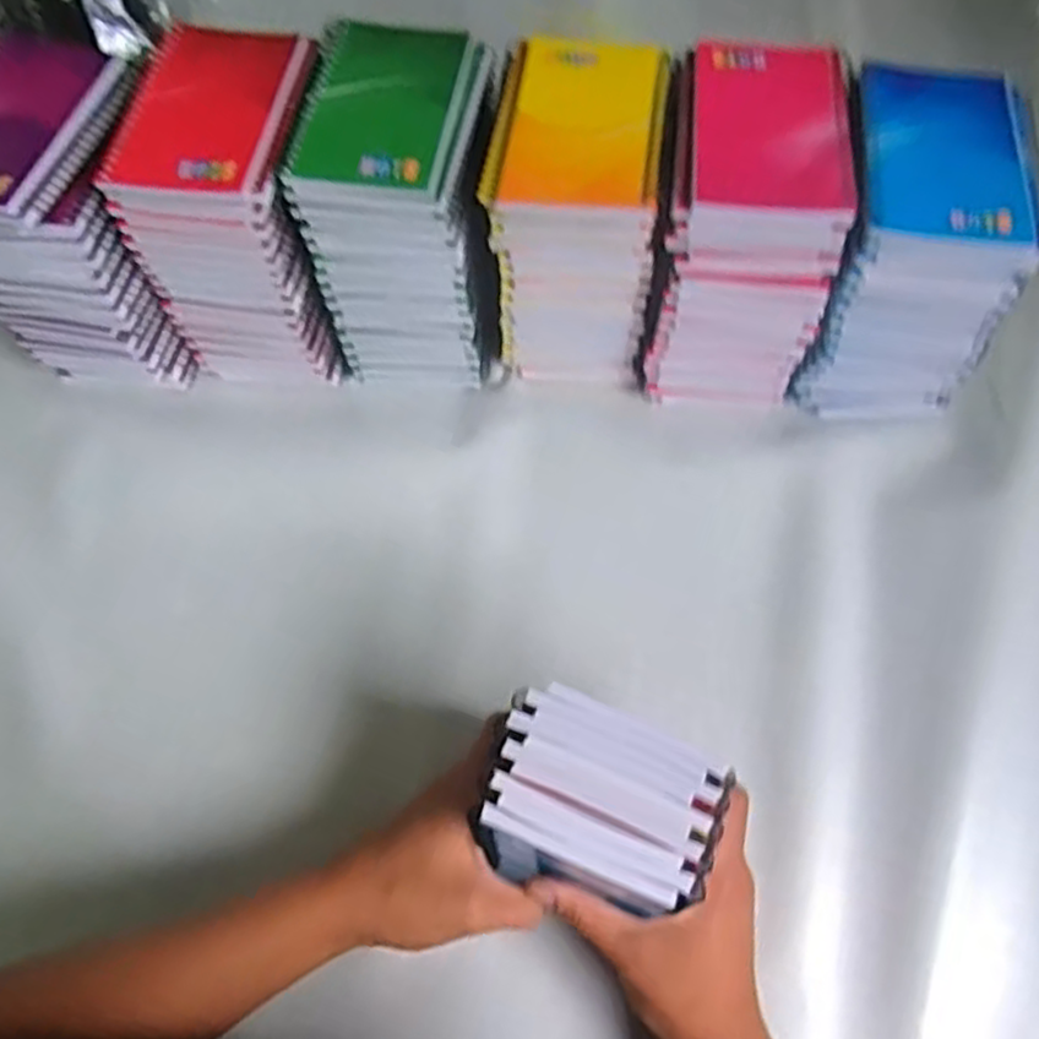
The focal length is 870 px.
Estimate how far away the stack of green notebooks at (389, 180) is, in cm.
55.0
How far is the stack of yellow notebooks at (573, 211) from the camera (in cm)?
54.0
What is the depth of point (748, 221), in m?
0.481
